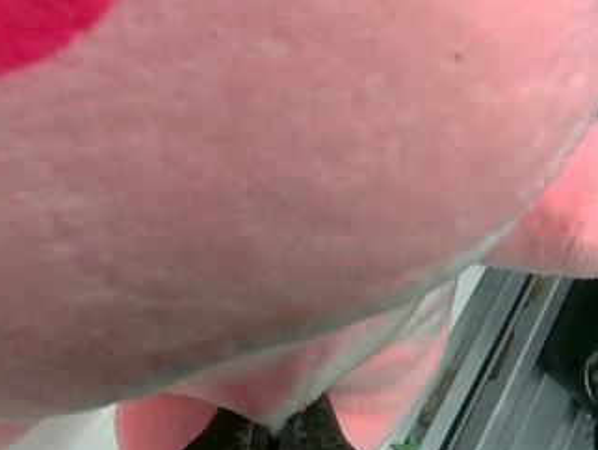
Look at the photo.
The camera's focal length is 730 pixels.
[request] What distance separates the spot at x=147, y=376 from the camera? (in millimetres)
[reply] Around 75 millimetres.
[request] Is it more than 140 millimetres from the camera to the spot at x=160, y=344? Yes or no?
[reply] No.
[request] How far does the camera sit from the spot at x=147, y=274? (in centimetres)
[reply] Around 6.7 centimetres.
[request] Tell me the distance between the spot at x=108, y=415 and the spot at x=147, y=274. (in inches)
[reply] Around 8.1 inches.
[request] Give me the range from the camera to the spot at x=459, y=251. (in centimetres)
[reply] Around 7.6 centimetres.
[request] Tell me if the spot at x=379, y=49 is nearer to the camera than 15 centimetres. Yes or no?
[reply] Yes.
